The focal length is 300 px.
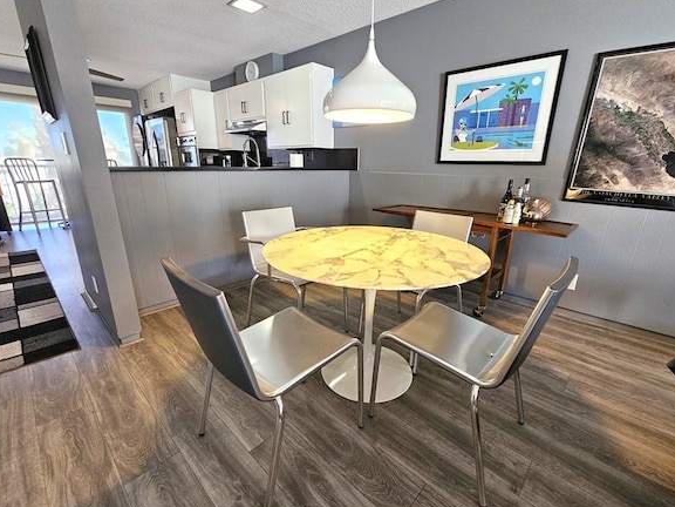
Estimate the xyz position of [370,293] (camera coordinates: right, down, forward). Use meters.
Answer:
(0.17, 0.20, 1.50)

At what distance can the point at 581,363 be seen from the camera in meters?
1.77

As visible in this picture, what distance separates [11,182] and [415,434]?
7.04 metres

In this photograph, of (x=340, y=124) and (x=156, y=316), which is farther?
(x=340, y=124)

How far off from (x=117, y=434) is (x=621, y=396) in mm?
2434

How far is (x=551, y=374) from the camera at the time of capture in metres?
1.67

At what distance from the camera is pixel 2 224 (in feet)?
15.4

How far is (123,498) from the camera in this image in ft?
3.50

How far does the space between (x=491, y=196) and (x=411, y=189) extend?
2.49 feet

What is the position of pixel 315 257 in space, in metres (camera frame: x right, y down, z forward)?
(-0.09, 0.02, 1.33)

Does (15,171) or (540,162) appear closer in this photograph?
(540,162)

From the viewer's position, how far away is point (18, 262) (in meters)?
3.48

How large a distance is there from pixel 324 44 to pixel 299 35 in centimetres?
29

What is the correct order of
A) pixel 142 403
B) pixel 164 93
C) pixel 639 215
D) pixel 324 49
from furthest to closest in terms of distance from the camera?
pixel 164 93 > pixel 324 49 > pixel 639 215 > pixel 142 403

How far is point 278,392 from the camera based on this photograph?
962mm

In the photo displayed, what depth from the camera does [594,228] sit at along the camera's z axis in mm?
2113

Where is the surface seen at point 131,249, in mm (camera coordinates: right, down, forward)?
(-1463, -25, 2195)

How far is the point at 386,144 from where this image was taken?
315cm

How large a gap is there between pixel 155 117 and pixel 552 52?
5.29 m

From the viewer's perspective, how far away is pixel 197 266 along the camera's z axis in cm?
261

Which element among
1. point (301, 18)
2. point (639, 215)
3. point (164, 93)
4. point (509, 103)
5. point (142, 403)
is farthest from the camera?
point (164, 93)

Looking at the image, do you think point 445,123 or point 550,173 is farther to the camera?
point 445,123

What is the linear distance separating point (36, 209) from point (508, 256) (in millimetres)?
7225
